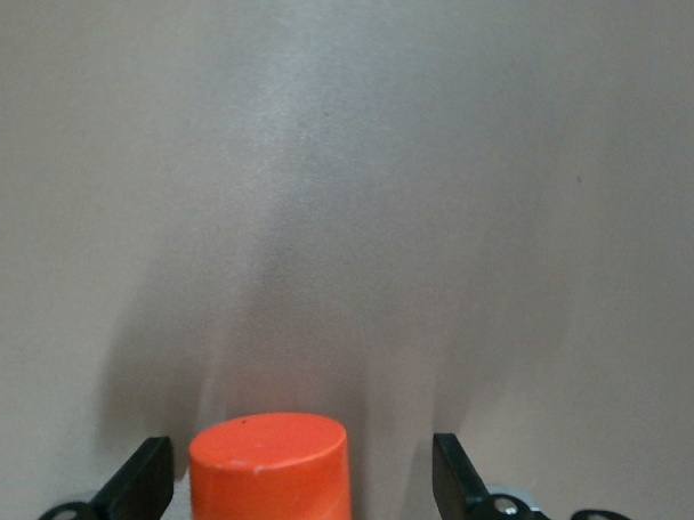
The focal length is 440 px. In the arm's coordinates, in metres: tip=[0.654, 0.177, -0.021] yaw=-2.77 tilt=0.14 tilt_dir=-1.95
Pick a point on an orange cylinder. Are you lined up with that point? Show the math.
Orange cylinder: pixel (269, 480)
Spot straight below the gripper: (304, 445)
Gap right in the image ≈ -0.010 m
Gap up in the image ≈ 0.009 m (measured parallel to the ground, though from here the point appears below the landing spot)
Image right, in the arm's axes = (cos(yaw), sin(yaw)) = (cos(-2.77), sin(-2.77)) = (-0.932, -0.363)
Image up, in the arm's axes = (-sin(yaw), cos(yaw)) = (0.363, -0.932)
Move = gap right × image right + gap up × image up = -0.010 × (-0.932, -0.363) + 0.009 × (0.363, -0.932) = (0.013, -0.005) m
Target = tip + move = (0.654, 0.177) + (0.013, -0.005) = (0.667, 0.172) m
Length of the move = √(0.013² + (-0.005)²) = 0.014 m
Lined up (within 0.02 m)? 0.014 < 0.02, so yes
